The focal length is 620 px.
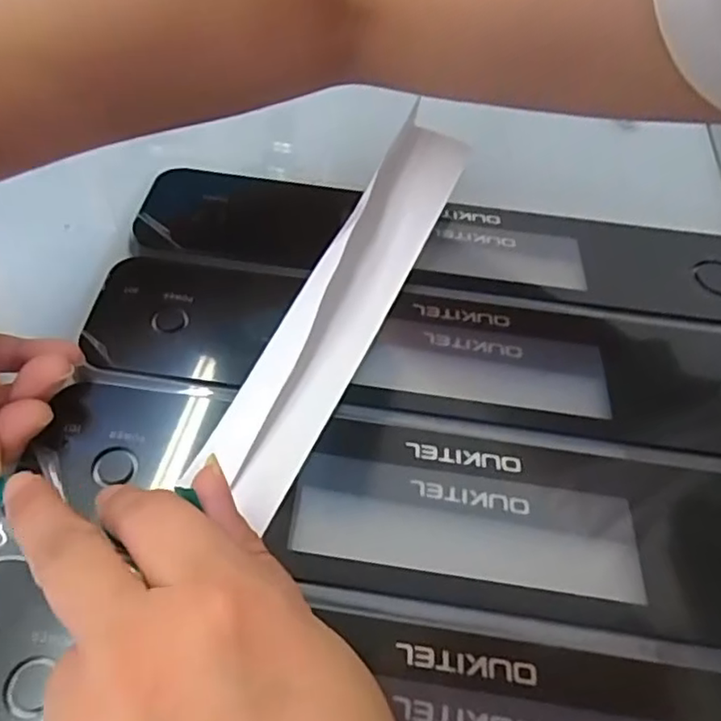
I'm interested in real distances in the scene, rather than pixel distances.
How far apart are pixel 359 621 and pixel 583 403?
0.13m

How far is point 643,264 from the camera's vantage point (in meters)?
0.32

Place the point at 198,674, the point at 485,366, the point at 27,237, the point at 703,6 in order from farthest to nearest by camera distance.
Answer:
the point at 27,237, the point at 485,366, the point at 703,6, the point at 198,674

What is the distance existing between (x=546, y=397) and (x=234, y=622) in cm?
16.6

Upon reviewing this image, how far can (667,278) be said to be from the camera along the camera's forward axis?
314 millimetres

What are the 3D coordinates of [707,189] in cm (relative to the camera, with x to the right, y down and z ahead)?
(21.0, -10.4, 40.4)

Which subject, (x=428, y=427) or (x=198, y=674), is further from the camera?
(x=428, y=427)

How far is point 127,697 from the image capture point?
0.403 ft

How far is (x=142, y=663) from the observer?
12.7 centimetres

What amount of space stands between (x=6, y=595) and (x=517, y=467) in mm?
180

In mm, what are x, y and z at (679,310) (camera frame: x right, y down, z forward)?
(142, -22, 294)

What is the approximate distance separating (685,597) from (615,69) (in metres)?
0.23

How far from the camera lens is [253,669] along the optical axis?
130 millimetres

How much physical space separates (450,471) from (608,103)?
0.531 feet

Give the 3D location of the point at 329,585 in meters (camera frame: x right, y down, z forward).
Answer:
(-0.011, 0.074, 0.201)

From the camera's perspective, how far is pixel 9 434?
0.21 meters

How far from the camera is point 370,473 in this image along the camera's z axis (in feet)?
0.75

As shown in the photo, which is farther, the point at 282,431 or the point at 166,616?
the point at 282,431

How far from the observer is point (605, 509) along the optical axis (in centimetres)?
23.0

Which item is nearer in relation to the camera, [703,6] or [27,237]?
[703,6]

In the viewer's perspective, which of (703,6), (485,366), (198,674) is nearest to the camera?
(198,674)

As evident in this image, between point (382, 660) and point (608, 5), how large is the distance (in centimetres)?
23.0

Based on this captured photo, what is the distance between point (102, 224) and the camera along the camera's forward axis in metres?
0.34
